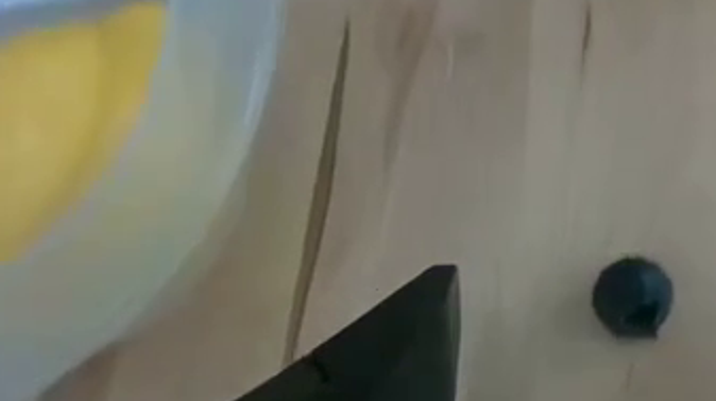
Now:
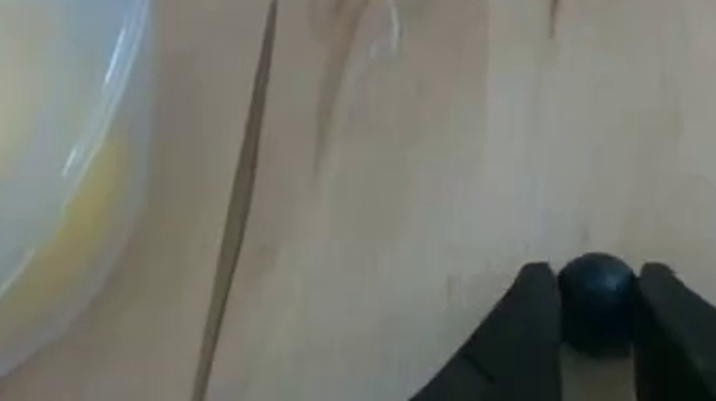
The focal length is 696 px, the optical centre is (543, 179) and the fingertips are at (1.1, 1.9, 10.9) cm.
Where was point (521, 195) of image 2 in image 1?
[555, 201]
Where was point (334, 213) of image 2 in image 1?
[400, 214]
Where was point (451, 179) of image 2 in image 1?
[497, 187]
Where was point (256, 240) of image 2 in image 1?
[334, 236]
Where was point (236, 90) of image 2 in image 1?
[316, 106]
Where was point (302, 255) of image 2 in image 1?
[373, 249]
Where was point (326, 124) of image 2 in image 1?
[392, 138]
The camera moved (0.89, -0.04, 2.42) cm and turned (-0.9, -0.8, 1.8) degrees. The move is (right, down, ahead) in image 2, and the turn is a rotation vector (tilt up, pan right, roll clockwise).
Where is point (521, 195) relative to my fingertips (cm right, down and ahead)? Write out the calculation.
In image 1: (555, 201)
Lens distortion: small
Corrected for the turn = (555, 201) rotated by (0.9, 0.8, -1.8) degrees = (565, 190)
Disparity in x = 565 - 521 = 44 px
Pixels from centre = 565 - 543 = 22 px
Depth = (focal length · move right - pixels from centre · move ahead) / disparity = (696 · 0.89 - 22 · 2.42) / 44 = (619.44 - 53.24) / 44 = 566.2 / 44 = 12.9 cm
Right of the camera = (x - centre x) · depth / focal length = (521 - 543) · 12.9 / 696 = -0.4 cm
Down from the camera = (y - centre y) · depth / focal length = (195 - 179) · 12.9 / 696 = 0.3 cm
From the fingertips = (right, down, depth) - fingertips = (-0.4, 0.3, 12.9) - (1.1, 1.9, 10.9) = (-1.5, -1.6, 2.0) cm
Between the fingers? no
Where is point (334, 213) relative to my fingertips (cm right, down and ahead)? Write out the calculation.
In image 1: (400, 214)
Lens distortion: small
Corrected for the turn = (400, 214) rotated by (0.9, 0.8, -1.8) degrees = (411, 207)
Disparity in x = 411 - 334 = 77 px
Pixels from centre = 411 - 543 = -132 px
Depth = (focal length · move right - pixels from centre · move ahead) / disparity = (696 · 0.89 - (-132) · 2.42) / 77 = (619.44 - (-319.44)) / 77 = 938.88 / 77 = 12.2 cm
Right of the camera = (x - centre x) · depth / focal length = (334 - 543) · 12.2 / 696 = -3.7 cm
Down from the camera = (y - centre y) · depth / focal length = (213 - 179) · 12.2 / 696 = 0.6 cm
From the fingertips = (right, down, depth) - fingertips = (-3.7, 0.6, 12.2) - (1.1, 1.9, 10.9) = (-4.8, -1.3, 1.3) cm
Between the fingers? no
